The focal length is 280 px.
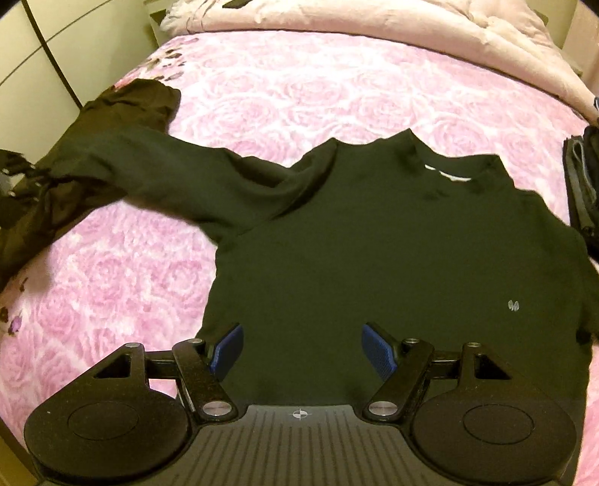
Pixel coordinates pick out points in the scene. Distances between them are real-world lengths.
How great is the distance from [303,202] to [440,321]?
0.190 meters

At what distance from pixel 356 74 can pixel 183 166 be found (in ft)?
1.207

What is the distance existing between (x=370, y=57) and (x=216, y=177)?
44.8cm

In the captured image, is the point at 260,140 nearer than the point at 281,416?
No

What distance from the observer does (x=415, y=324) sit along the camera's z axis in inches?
9.49

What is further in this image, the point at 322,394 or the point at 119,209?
the point at 119,209

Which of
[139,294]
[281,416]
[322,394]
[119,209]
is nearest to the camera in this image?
[281,416]

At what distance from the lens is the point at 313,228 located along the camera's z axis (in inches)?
11.67

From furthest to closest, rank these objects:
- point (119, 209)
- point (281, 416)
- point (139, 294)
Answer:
1. point (119, 209)
2. point (139, 294)
3. point (281, 416)

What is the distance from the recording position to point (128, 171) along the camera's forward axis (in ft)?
1.001

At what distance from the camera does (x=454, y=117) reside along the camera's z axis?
40.4cm

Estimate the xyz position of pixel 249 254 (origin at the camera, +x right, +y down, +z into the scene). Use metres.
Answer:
(-0.051, 0.011, 0.285)

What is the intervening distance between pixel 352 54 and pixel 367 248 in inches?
18.81

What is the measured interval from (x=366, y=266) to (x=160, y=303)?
214 mm

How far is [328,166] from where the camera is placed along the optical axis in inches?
13.07

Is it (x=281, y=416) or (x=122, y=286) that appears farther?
(x=122, y=286)

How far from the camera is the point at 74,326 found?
0.820 feet

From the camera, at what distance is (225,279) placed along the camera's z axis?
0.895 ft

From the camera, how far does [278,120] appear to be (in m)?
0.400

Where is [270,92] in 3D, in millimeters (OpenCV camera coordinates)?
(-48, -260, 440)

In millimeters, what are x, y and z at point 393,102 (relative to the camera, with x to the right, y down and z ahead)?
(159, -239, 419)

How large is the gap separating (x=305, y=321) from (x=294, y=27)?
2.421 feet

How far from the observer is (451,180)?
324 millimetres
